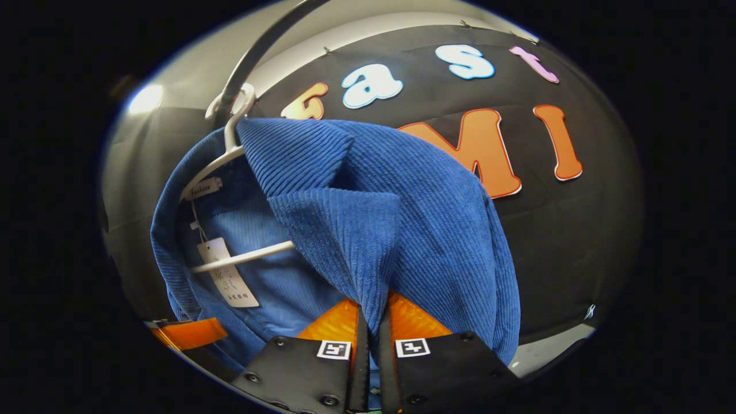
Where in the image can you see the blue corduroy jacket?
[402, 230]

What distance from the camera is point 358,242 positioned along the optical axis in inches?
3.71

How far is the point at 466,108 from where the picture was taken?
0.438 meters

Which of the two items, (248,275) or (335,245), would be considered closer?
(335,245)

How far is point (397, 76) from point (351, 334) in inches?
30.05

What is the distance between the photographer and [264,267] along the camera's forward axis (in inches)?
5.59

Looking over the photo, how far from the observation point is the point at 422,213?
123 mm

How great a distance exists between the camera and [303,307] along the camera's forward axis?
0.473 ft

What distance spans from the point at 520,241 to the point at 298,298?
0.660m

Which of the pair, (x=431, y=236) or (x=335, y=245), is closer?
(x=335, y=245)

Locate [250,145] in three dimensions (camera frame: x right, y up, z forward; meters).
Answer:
(-0.076, 0.048, 0.094)

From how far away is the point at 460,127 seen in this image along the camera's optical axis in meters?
0.464

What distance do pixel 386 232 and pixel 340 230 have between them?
27 mm

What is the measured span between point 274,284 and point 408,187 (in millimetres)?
151

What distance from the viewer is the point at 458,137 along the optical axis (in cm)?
47.4

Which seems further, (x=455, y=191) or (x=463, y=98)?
(x=463, y=98)

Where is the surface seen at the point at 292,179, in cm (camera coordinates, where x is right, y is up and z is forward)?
(-4.2, 2.0, 9.5)

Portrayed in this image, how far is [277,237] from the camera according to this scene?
13.9 centimetres
